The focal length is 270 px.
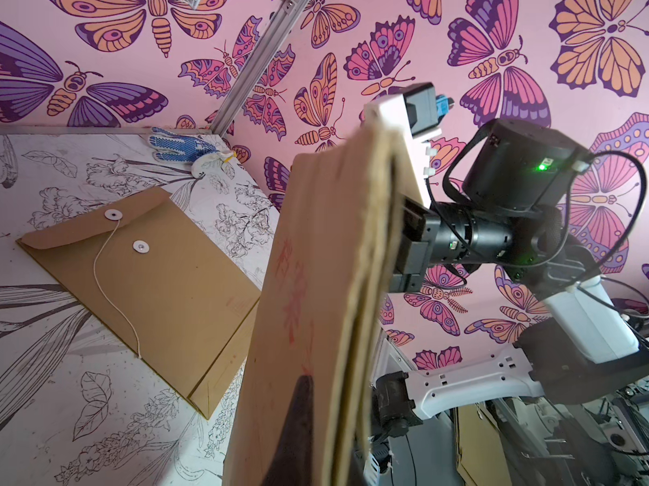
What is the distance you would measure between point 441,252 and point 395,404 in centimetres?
36.6

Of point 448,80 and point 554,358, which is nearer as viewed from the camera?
point 554,358

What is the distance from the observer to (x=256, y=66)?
728mm

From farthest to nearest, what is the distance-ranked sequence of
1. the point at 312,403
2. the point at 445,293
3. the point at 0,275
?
the point at 445,293 > the point at 0,275 > the point at 312,403

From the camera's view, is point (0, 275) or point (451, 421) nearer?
point (0, 275)

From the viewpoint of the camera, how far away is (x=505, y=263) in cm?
26.8

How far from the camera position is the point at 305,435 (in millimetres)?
68

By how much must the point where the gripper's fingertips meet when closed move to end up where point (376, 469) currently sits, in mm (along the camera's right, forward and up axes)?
(104, 445, -363)

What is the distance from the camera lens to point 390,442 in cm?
61.6

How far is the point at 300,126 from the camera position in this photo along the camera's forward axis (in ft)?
2.46

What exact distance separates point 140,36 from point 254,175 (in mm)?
424

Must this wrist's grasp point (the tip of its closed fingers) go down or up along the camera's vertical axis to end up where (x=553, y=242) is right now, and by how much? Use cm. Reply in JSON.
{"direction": "up", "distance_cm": 5.0}

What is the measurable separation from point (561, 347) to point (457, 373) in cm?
15.2

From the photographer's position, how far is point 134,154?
548 millimetres

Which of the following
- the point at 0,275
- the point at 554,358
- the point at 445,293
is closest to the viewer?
the point at 0,275

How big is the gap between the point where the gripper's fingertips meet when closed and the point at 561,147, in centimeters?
24.0

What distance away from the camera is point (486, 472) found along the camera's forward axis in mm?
798

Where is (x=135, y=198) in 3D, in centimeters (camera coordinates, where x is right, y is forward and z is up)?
(-34.6, 48.7, 7.6)

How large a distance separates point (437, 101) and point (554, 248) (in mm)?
164

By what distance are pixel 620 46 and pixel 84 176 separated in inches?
37.92

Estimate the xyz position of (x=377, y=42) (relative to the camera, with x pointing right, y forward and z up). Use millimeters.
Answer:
(120, 626, 432)

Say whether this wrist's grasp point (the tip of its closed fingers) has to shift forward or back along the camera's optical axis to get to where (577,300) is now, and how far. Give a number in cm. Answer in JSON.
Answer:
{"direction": "forward", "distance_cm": 21.0}

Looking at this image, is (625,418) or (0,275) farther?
(625,418)

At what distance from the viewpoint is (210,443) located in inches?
14.88

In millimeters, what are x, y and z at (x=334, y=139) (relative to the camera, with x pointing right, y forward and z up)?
(24, 727, 260)

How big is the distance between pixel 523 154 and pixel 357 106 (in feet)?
1.77

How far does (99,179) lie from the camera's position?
0.46 meters
